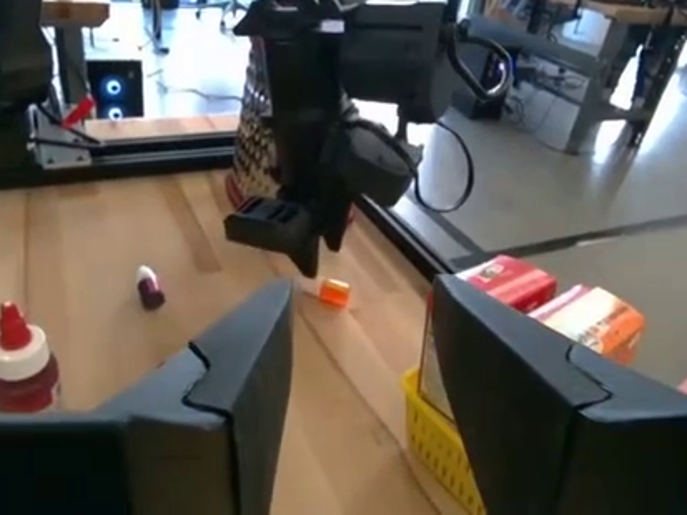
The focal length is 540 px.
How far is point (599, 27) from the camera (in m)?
3.18
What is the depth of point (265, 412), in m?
0.08
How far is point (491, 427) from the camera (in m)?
0.08
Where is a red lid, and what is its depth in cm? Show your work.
Location: (14, 329)
Opposite edges: (14, 304), (14, 349)
Size in pixels = 349 − 304 = 45 px
Real size ≈ 2.3 cm
Distance from the camera = focal length × real size / size in pixels = 540 × 2.3 / 45 = 27.6 cm
